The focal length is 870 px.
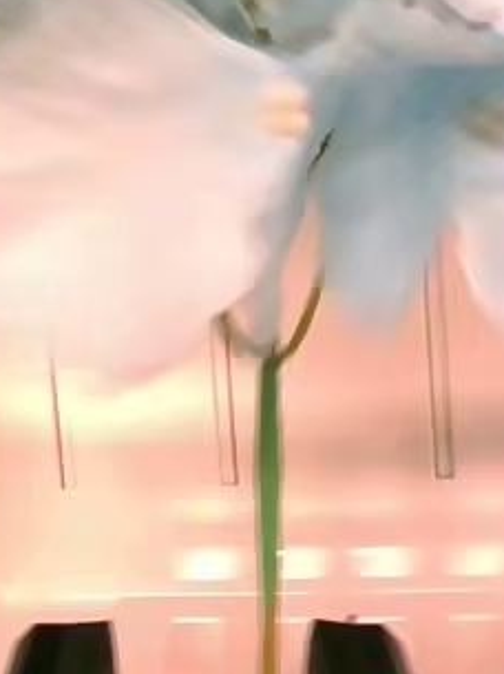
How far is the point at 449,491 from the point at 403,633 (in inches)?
1.57

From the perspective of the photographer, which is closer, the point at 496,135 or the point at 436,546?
the point at 496,135

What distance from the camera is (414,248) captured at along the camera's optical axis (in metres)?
0.23

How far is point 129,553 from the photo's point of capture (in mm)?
257

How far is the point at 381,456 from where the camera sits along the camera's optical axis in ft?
0.83

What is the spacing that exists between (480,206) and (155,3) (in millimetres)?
98

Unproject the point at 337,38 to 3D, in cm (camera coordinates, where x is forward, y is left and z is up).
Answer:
(21.2, -2.2, 7.5)

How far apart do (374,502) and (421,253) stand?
0.07 m

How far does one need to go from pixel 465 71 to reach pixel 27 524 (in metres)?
0.17

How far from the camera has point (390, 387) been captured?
24.9cm

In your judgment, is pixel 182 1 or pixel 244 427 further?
pixel 244 427

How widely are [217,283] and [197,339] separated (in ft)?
0.08

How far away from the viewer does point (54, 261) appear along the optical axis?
22.1cm

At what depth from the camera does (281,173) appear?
0.718ft

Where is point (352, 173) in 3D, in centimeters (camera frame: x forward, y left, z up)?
(22.2, -2.6, 4.3)

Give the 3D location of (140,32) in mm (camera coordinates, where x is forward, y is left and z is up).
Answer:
(213, 28, 78)

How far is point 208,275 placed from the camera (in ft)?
0.73

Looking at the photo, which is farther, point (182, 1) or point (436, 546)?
point (436, 546)

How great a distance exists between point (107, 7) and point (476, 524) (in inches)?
6.86

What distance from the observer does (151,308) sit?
0.739 feet

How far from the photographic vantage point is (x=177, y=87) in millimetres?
215
